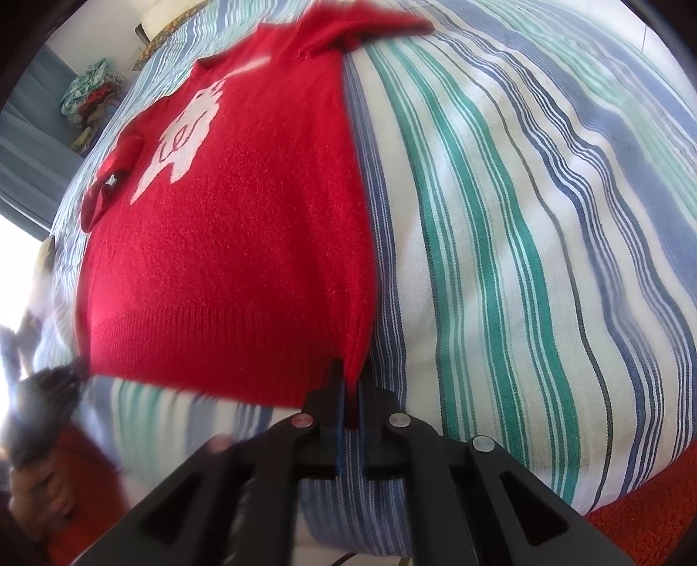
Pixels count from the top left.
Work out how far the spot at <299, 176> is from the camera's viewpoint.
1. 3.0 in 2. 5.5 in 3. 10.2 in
2
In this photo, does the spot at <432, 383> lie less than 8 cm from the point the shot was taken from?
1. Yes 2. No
2
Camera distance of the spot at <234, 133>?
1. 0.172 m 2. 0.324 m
1
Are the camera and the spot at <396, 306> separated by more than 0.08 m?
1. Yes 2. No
1
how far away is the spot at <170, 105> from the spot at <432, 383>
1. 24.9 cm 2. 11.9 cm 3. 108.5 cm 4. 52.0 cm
4
